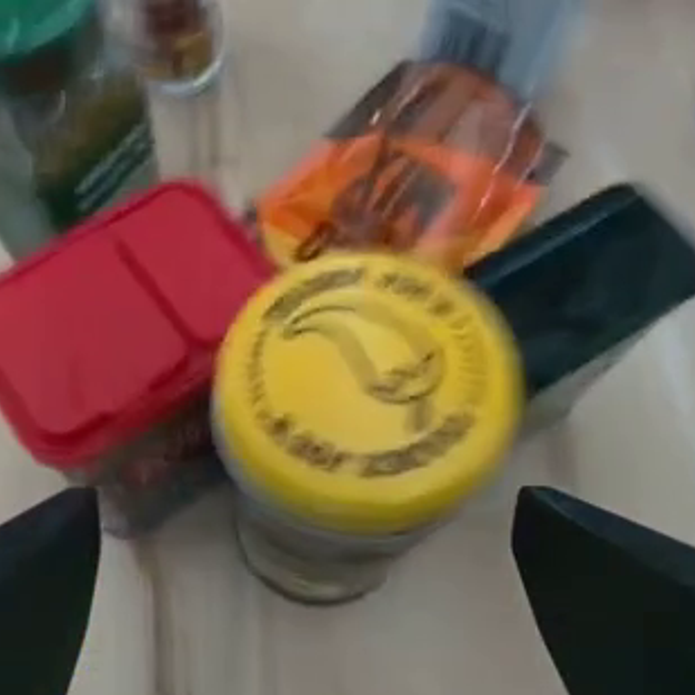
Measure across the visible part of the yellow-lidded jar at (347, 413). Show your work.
Real size: about 4.8 cm
Opposite edges: (242, 308), (449, 514)
Size in pixels = sqrt((449 - 242)^2 + (514 - 308)^2) = 292 px
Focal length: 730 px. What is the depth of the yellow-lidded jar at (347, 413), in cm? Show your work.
Depth = focal length * real size / size in pixels = 730 * 4.8 / 292 = 12.0 cm
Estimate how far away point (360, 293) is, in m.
0.123
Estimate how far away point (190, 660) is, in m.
0.204
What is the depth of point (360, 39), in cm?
29.0
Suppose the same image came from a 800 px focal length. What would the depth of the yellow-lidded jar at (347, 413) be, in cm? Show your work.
Depth = focal length * real size / size in pixels = 800 * 4.8 / 292 = 13.2 cm
